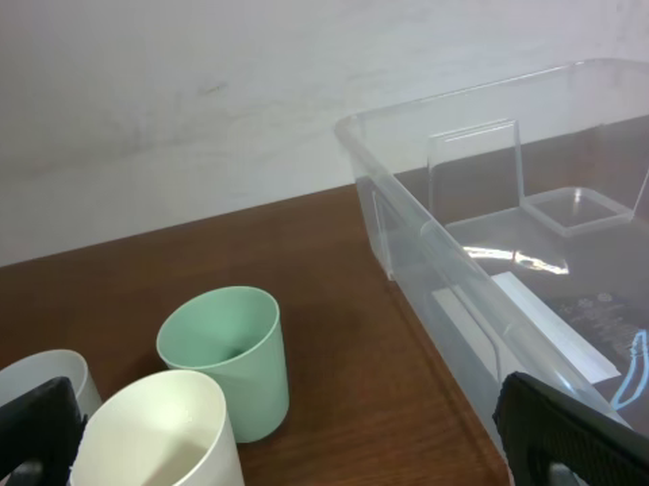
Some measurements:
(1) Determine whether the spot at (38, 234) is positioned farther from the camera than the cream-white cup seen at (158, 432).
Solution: yes
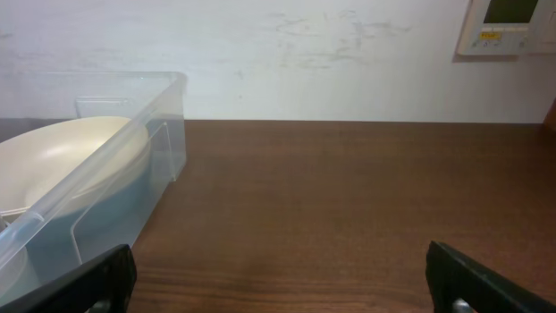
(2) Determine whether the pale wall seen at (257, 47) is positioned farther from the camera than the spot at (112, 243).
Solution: yes
